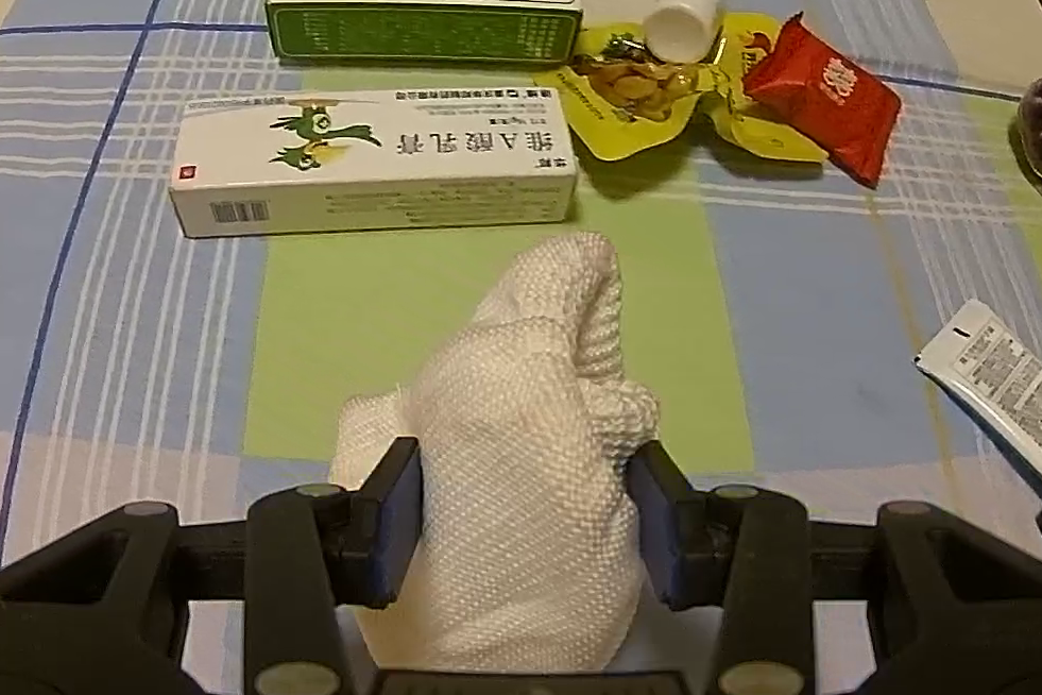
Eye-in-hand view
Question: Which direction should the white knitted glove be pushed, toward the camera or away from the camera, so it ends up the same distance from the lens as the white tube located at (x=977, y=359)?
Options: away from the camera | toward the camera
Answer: away from the camera

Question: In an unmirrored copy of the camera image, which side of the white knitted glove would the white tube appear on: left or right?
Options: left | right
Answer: right

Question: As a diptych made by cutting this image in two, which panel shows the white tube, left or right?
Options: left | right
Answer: right

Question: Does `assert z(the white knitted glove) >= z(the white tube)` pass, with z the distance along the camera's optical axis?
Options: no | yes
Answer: no

